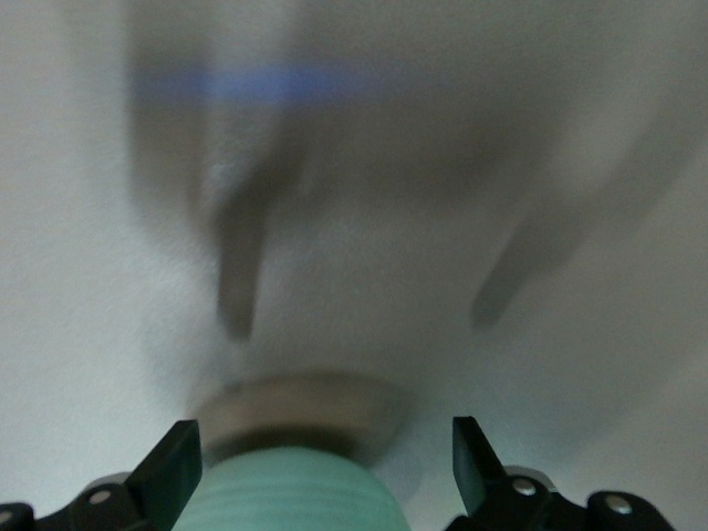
Input: Depth to the spot at pixel [214, 379], please. (Unit: millimeters) Just the number.
Output: 184
Input: please estimate depth for the spot at pixel [431, 146]
(Unit: millimeters) Just the number.
Output: 122
Input: Next, the distance between the spot at pixel [298, 325] and the spot at pixel [368, 162]. (Unit: millimeters) Just the number.
Output: 72
Input: What is the true 3D distance from the spot at pixel [605, 72] to the spot at pixel [431, 146]? (Unit: millimeters) Just the number.
Output: 48
Input: How far off is the spot at pixel [340, 462] from whoever took this picture? (Unit: millimeters) Just the number.
Output: 203
Input: What is the distance between the spot at pixel [214, 379] and the spot at pixel [340, 462], measured point to point? (Unit: millimeters) Just the number.
Output: 72
Input: How far is the spot at pixel [368, 162] from where the picture was taken? (Unit: millimeters) Just the number.
Output: 125
Input: Depth-wise, which is further back, the spot at pixel [605, 72] or the spot at pixel [298, 325]?
Output: spot at pixel [298, 325]
